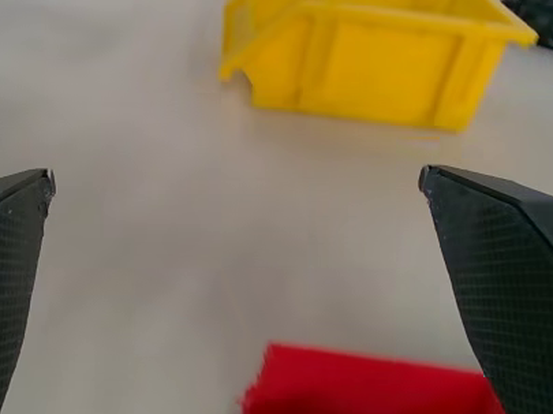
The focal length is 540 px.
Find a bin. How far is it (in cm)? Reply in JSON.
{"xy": [374, 58], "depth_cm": 32.8}
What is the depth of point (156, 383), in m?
0.19
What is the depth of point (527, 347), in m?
0.07
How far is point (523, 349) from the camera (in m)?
0.07
